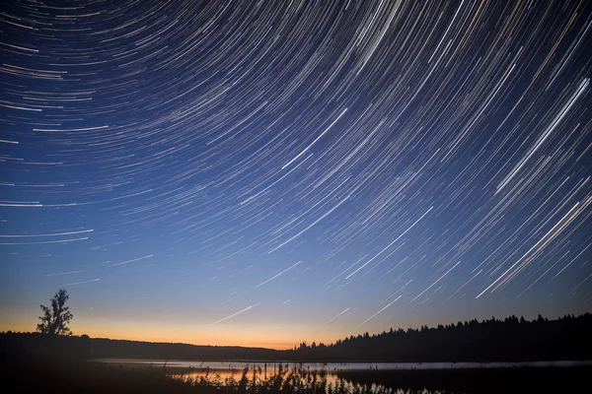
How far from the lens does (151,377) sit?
30031mm

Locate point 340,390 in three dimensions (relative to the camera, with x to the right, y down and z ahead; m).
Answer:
(3.34, 14.44, 26.16)

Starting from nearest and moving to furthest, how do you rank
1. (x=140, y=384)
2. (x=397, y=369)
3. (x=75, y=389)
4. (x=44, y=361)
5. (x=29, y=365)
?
(x=75, y=389) < (x=140, y=384) < (x=29, y=365) < (x=44, y=361) < (x=397, y=369)

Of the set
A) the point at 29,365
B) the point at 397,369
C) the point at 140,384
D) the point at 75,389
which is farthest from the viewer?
the point at 397,369

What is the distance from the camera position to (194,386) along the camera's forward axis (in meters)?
25.6

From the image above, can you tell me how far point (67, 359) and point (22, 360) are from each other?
76.5 ft

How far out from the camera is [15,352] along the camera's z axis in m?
40.3

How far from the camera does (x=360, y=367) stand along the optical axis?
77750 millimetres

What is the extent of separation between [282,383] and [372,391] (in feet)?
26.5

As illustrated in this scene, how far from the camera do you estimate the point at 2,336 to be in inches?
2237

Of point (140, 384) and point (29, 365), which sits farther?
point (29, 365)

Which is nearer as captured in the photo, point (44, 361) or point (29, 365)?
point (29, 365)

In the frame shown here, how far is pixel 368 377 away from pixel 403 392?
16409mm

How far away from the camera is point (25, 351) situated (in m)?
44.6

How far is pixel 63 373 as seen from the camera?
27266mm

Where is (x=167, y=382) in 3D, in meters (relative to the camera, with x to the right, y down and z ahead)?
(-9.55, 13.79, 26.03)

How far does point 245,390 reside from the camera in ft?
83.5

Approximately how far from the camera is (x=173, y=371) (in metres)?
46.6

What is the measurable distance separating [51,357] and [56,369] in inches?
1005

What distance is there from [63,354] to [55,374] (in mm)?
44241

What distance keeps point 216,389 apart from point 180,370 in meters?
31.7

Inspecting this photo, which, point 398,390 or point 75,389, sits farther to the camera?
point 398,390

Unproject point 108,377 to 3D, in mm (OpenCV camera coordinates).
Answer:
(-14520, 13986, 27125)
